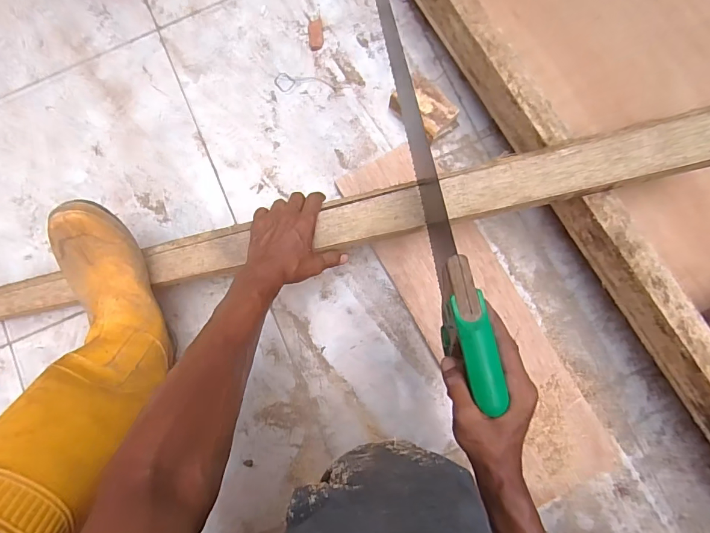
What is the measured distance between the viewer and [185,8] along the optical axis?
67.3 cm

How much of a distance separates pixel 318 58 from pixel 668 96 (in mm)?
511

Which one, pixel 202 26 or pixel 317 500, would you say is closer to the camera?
pixel 317 500

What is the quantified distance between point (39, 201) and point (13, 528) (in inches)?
21.90

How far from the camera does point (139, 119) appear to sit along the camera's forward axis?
2.112 feet

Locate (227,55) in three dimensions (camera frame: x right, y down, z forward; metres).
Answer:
(-0.216, -0.353, 0.660)

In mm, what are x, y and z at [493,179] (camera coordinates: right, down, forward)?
(161, -103, 495)

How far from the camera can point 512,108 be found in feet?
1.806

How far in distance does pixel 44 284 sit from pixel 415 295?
0.533 m

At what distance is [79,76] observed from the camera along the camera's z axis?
65.0 cm

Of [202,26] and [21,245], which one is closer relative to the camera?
[21,245]

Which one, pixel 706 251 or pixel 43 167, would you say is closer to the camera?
pixel 706 251

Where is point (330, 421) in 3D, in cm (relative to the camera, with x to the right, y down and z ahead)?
(-3.8, 22.6, 58.8)

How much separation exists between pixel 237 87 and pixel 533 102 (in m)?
0.445

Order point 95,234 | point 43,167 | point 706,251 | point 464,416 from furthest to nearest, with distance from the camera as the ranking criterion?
point 43,167 → point 706,251 → point 95,234 → point 464,416

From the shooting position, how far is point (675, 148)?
47.3 centimetres

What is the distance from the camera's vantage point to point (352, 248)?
62.9cm

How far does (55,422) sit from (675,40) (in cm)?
88.8

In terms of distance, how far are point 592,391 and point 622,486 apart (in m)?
0.131

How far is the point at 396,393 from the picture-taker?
60.0cm

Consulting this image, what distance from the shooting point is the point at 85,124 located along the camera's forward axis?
64.0cm

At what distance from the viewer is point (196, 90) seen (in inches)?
25.50

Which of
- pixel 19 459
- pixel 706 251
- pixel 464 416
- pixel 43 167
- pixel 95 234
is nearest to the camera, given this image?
pixel 19 459
